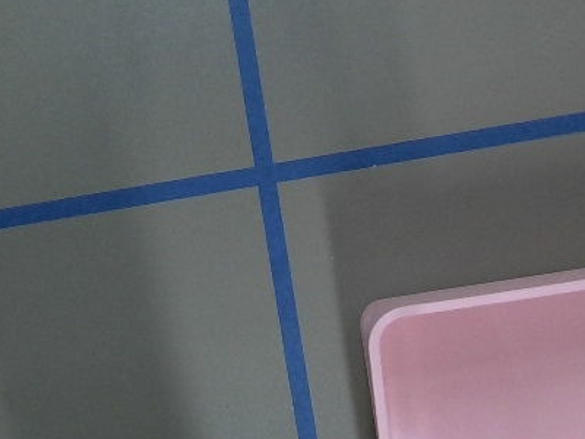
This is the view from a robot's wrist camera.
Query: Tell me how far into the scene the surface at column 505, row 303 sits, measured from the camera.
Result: 35.2cm
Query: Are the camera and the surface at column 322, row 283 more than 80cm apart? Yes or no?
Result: no
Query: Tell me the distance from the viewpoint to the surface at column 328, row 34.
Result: 35.5cm
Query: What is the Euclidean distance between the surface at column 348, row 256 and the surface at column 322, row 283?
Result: 1.9cm
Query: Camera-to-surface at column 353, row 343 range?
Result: 35.4cm
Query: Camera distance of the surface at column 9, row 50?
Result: 35.1cm
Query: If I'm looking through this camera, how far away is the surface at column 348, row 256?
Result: 35.4cm
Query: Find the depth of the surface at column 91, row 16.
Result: 35.2cm
